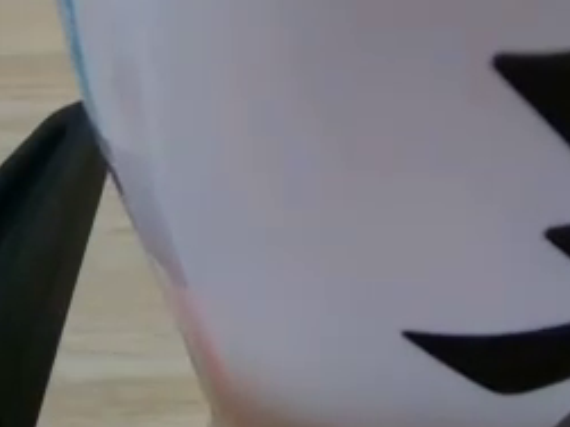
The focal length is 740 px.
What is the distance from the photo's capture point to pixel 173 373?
0.661 ft

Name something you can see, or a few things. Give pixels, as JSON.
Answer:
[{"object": "black-capped bottle", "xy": [541, 78]}]

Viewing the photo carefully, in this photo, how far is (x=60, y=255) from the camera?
10.1 cm

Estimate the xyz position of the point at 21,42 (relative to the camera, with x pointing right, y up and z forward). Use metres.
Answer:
(-0.104, 0.068, 0.302)

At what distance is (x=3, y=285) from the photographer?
0.282ft

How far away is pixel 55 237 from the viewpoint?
99 mm

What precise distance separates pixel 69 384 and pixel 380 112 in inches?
6.70

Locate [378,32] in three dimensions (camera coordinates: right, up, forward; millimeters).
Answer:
(6, 11, 46)

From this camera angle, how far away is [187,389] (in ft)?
0.650

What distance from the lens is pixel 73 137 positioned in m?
0.107

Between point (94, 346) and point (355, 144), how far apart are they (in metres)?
0.171

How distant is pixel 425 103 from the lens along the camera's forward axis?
4.8cm

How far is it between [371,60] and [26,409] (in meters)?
0.065

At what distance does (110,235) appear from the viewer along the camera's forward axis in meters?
0.232

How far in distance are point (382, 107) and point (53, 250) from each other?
63 mm
